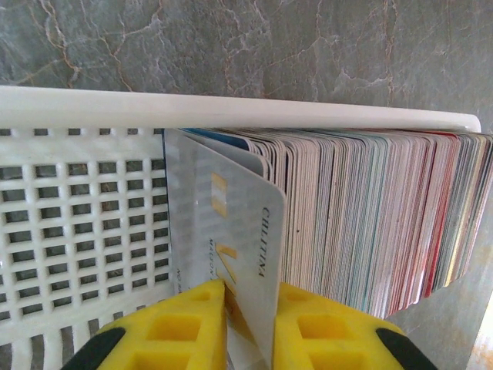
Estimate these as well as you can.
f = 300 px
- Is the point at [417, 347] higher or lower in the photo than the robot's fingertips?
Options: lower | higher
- lower
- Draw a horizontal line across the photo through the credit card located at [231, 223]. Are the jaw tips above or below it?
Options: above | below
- below
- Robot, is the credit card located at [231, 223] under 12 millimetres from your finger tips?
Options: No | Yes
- No
